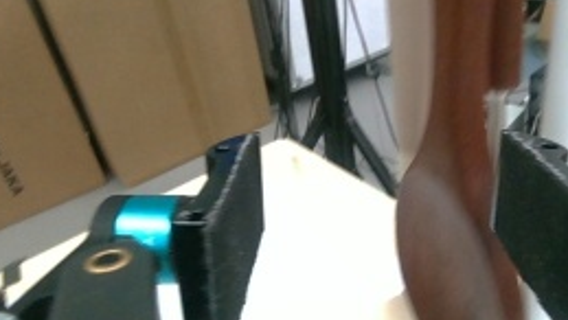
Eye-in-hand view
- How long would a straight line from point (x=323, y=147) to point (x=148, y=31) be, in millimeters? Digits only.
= 798
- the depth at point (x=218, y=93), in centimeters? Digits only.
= 209.4
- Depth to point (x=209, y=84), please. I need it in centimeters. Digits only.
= 205.2
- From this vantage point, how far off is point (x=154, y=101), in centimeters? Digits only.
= 195.6
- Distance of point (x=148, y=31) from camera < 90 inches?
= yes
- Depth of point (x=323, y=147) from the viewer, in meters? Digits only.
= 1.733
